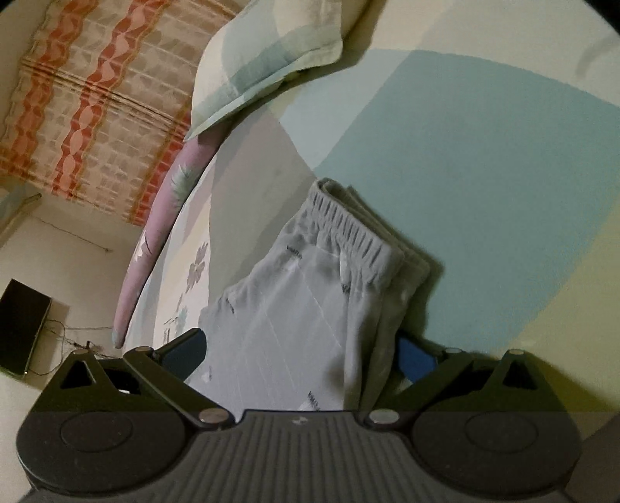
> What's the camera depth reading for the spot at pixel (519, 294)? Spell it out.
Ten centimetres
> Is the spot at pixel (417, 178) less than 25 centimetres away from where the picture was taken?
Yes
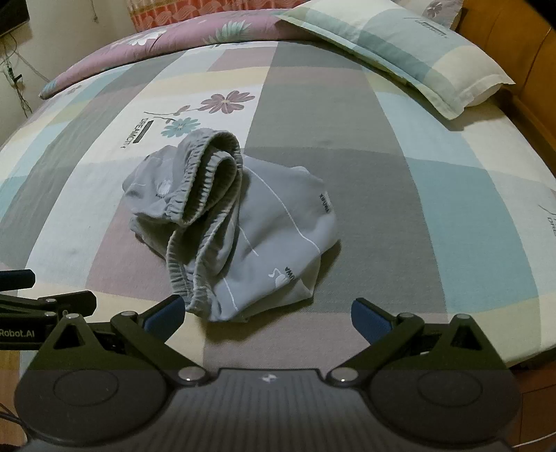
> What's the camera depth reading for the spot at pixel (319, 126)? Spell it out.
Thirty-nine centimetres
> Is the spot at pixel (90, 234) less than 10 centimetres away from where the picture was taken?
No
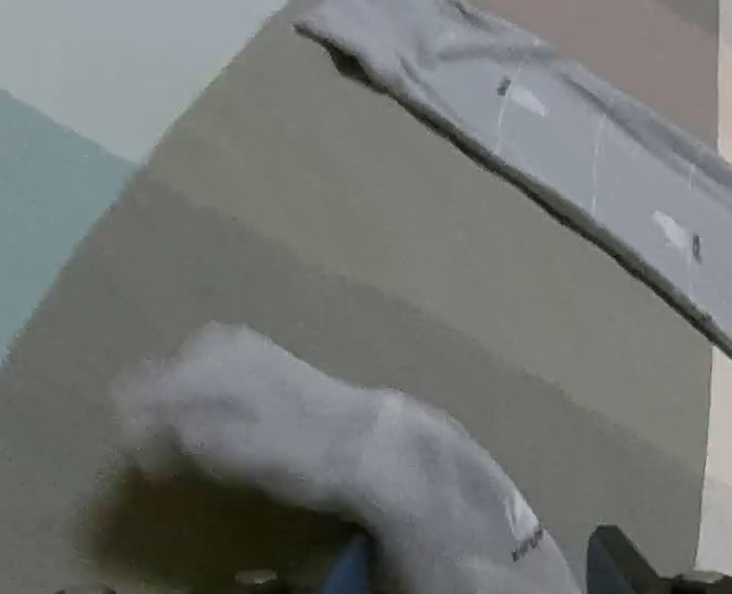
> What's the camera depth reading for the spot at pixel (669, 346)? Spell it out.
Thirty centimetres
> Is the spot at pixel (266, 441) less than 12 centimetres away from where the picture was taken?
No
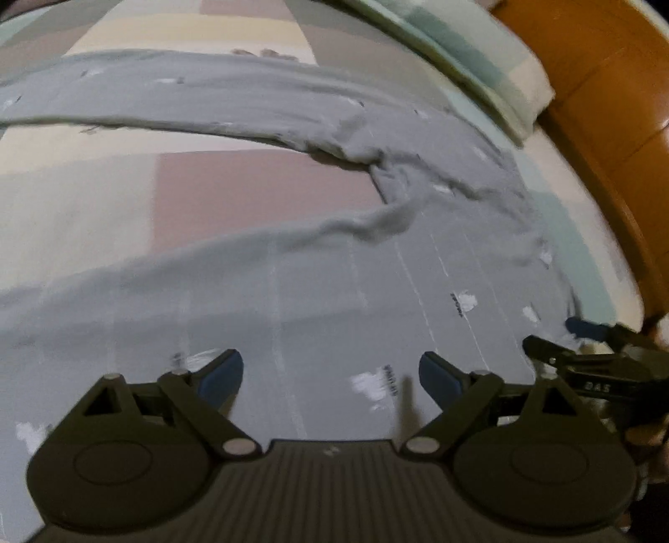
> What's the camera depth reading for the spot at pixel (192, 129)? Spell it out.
Twenty-one centimetres
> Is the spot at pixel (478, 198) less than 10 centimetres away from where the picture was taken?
No
